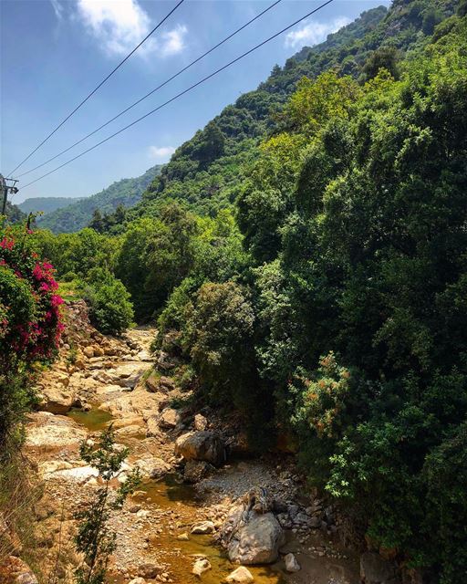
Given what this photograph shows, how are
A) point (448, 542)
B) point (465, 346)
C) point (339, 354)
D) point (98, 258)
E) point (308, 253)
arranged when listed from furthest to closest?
point (98, 258), point (308, 253), point (339, 354), point (465, 346), point (448, 542)

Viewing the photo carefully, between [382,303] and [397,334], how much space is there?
118 centimetres

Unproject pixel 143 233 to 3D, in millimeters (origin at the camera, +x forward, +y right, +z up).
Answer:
(44594, -10176, 6664)

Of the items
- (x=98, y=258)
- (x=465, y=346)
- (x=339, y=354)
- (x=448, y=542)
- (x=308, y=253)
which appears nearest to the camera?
(x=448, y=542)

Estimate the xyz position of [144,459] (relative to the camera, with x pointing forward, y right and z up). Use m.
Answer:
(14.20, -3.21, -6.03)

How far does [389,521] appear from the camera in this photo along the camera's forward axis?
7.64 m

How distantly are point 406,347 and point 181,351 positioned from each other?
14.8 metres

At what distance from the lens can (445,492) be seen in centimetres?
700

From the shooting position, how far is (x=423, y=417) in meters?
8.17

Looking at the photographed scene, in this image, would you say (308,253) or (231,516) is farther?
(308,253)

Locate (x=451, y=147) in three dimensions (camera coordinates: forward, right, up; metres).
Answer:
(11.59, 6.43, 4.26)

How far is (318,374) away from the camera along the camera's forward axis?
35.7 feet

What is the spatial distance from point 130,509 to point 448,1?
10396 centimetres

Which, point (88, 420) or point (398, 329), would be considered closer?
point (398, 329)

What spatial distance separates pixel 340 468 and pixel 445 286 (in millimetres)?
5363

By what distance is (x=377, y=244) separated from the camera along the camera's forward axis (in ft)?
42.2

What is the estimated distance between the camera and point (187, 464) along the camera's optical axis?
13.8m

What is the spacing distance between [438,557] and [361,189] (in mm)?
10318

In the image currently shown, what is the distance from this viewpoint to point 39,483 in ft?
33.1

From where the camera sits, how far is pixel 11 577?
5797mm

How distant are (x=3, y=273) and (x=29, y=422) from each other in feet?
22.2

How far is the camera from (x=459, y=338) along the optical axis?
372 inches
